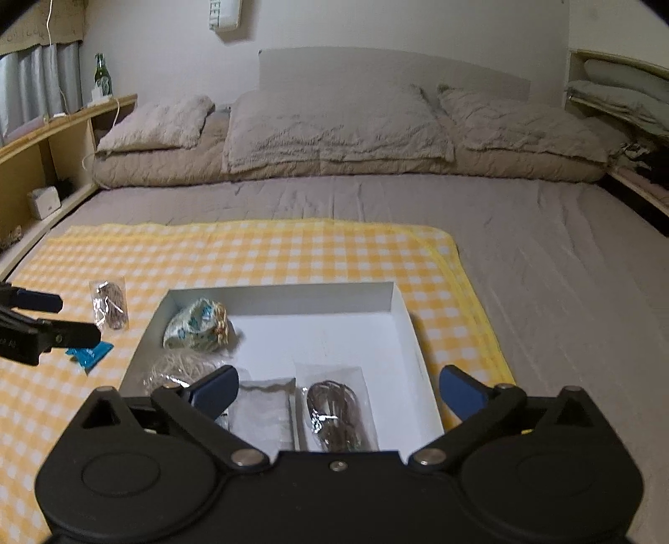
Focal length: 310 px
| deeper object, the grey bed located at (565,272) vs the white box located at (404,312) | the grey bed |
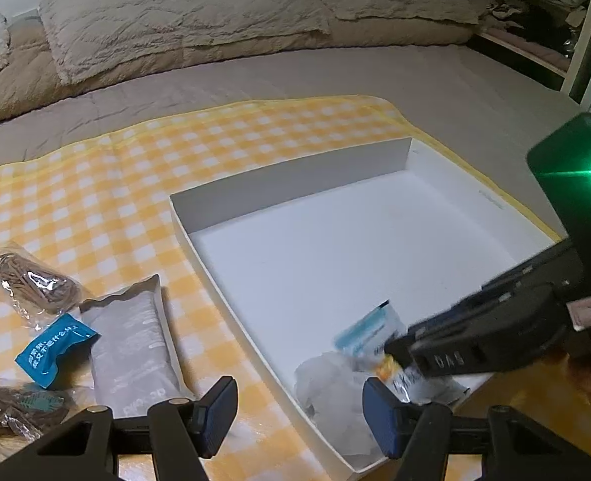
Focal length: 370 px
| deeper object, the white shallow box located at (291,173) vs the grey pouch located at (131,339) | the white shallow box |
